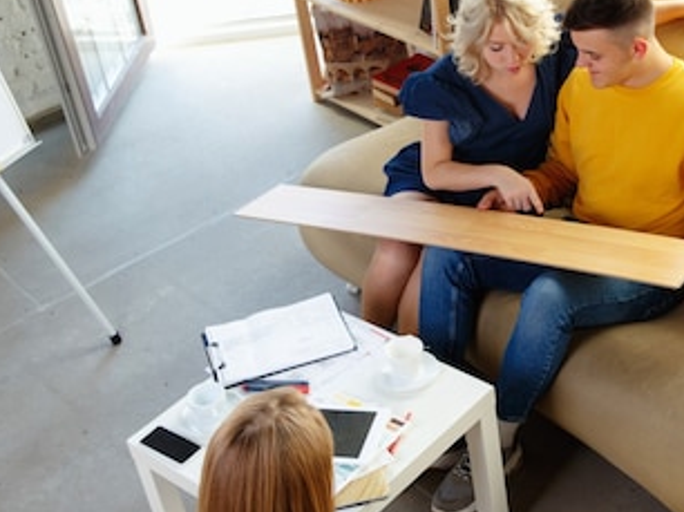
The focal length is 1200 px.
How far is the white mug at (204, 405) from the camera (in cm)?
226.8
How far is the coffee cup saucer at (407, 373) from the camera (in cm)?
230.7
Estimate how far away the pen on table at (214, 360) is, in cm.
235.7
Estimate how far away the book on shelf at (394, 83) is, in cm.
406.8
